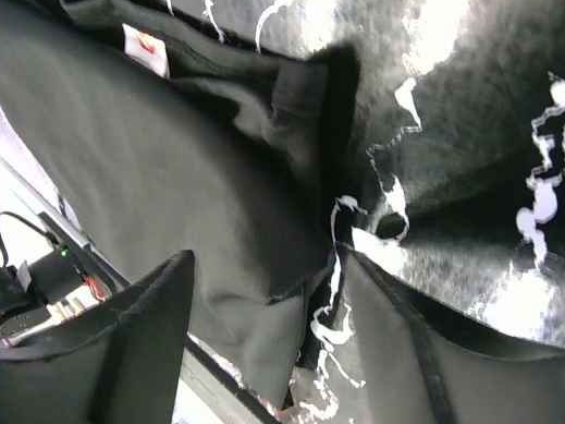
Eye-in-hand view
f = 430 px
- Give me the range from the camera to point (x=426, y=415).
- 7.3 centimeters.
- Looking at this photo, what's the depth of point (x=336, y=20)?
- 11.3 centimeters.
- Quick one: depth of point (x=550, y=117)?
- 9.1 centimeters.
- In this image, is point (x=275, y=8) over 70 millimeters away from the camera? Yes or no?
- Yes.
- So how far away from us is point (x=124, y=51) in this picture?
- 19.6 centimeters.
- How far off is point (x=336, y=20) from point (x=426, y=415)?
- 9.6 centimeters.
